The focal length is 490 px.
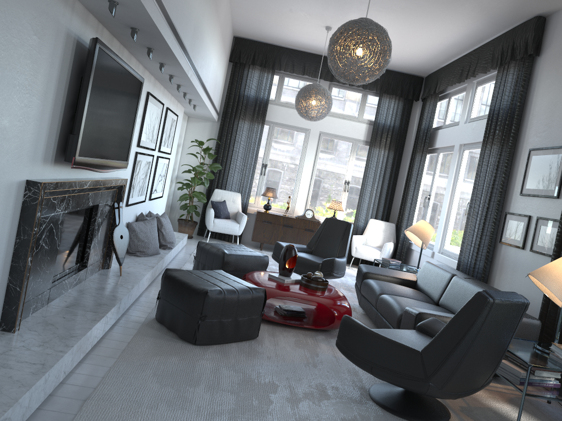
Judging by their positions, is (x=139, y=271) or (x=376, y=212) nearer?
(x=139, y=271)

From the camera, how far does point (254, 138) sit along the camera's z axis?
7926mm

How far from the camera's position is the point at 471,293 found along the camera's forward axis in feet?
13.0

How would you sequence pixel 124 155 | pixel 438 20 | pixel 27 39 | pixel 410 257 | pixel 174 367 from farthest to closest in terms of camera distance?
pixel 410 257, pixel 438 20, pixel 124 155, pixel 174 367, pixel 27 39

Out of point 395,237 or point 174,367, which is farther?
point 395,237

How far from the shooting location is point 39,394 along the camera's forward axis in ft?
6.71

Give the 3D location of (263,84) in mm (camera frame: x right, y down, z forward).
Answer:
(-283, -1750, 7953)

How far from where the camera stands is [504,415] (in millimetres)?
2996

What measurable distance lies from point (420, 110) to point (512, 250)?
157 inches

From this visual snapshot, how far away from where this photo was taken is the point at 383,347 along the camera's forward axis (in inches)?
103

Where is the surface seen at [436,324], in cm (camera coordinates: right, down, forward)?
(102, 87, 319)

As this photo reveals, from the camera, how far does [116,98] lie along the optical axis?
3.21 meters

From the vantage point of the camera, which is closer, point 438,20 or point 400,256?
point 438,20

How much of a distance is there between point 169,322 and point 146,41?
1.89m

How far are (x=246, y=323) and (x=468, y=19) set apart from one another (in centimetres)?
417

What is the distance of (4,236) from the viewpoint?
2287 mm

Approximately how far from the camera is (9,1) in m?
1.94

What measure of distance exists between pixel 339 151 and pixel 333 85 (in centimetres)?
109

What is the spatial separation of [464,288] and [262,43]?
5.27m

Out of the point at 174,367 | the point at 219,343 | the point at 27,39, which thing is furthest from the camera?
the point at 219,343

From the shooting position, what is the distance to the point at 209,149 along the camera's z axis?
7.46m

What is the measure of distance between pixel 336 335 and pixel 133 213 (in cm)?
237

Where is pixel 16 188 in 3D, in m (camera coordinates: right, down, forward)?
(-1.26, -0.01, 2.31)
